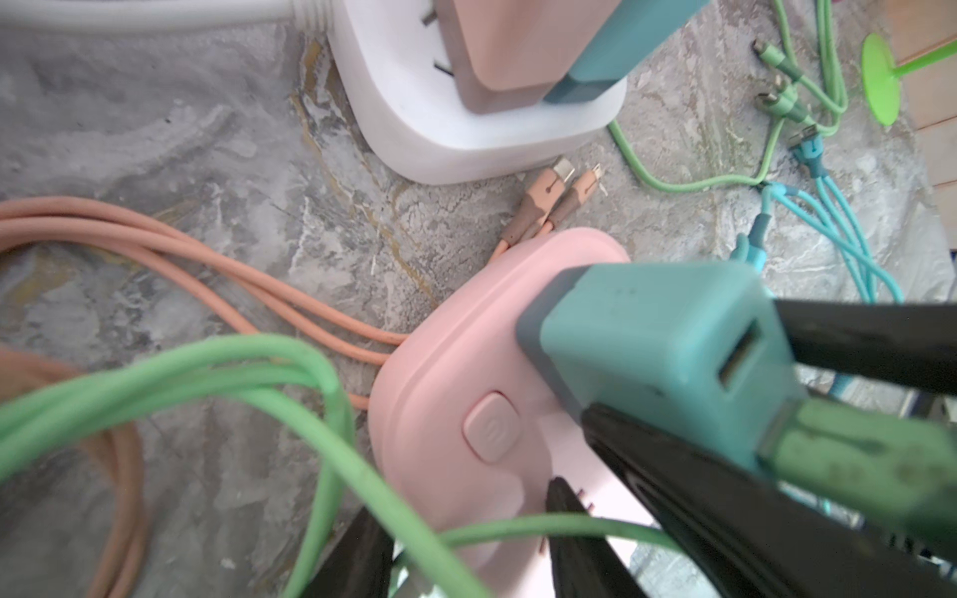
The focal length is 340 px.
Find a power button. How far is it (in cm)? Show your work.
Location: (493, 426)
Edge pixels: (471, 448), (513, 407)
Size in the image = √((513 − 471)² + (448 − 407)²) = 59 px
Real size ≈ 1.5 cm
Distance = focal length × real size ÷ size in the image = 340 × 1.5 ÷ 59 = 8.6 cm
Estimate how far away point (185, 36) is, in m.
0.094
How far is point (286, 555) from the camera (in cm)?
9.8
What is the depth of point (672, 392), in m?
0.051
